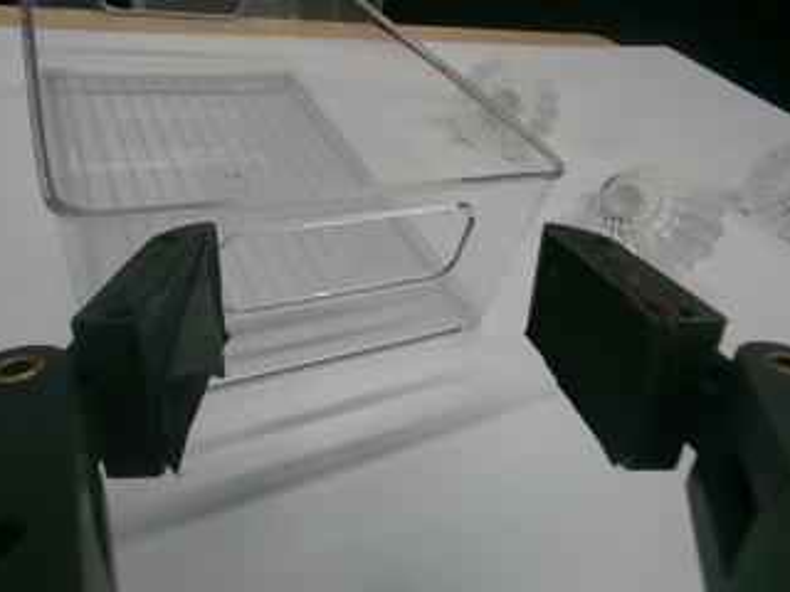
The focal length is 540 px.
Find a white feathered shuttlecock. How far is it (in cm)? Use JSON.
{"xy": [660, 205], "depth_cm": 28.5}
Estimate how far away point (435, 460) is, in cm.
17.8
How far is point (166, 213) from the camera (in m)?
0.12
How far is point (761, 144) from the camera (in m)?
0.48
